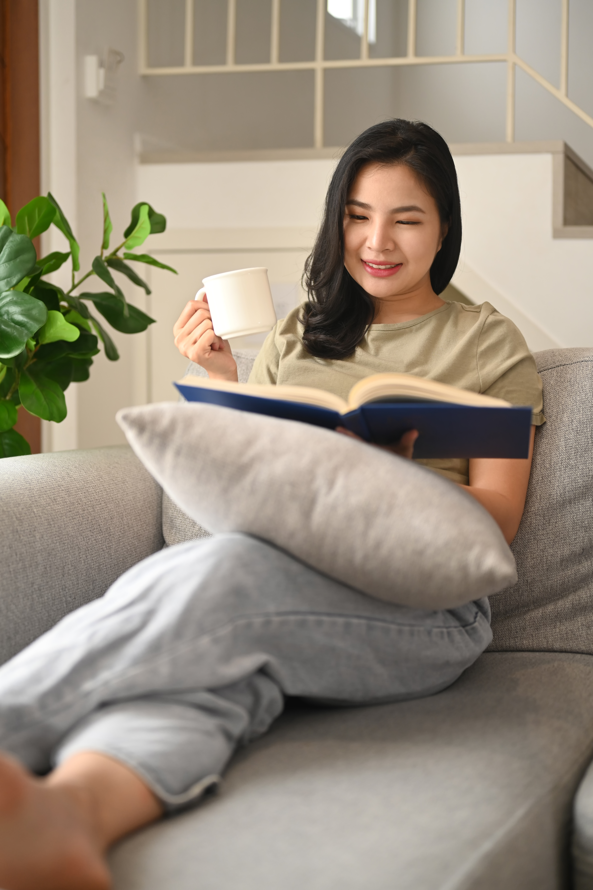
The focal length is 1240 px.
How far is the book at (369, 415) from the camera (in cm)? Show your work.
Edge pixels: (189, 375), (516, 457)
True span ~ 38.1 cm
Span in the image = sqrt((516 - 189)**2 + (457 - 375)**2) = 337 px
Distance = focal length * true span / span in the image = 1240 * 38.1 / 337 = 140.2 cm
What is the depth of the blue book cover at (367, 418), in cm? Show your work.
Edge pixels: (187, 375), (518, 458)
True span ~ 38.6 cm
Span in the image = sqrt((518 - 187)**2 + (458 - 375)**2) = 341 px
Distance = focal length * true span / span in the image = 1240 * 38.6 / 341 = 140.4 cm
